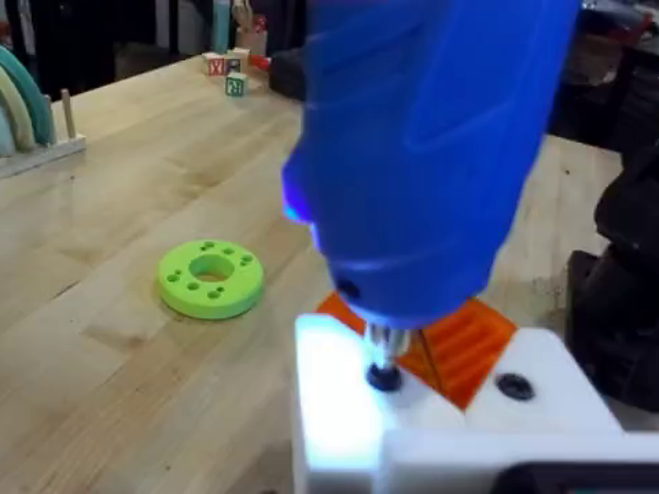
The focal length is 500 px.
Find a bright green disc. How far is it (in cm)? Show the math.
Location: (210, 273)
Edges: (158, 279), (262, 279)
Size in pixels = 262 - 158 = 104 px
Actual size ≈ 8.5 cm
Distance = focal length × actual size / size in pixels = 500 × 8.5 / 104 = 40.9 cm
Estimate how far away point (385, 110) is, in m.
0.107
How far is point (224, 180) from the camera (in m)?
0.594
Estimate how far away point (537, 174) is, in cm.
71.5
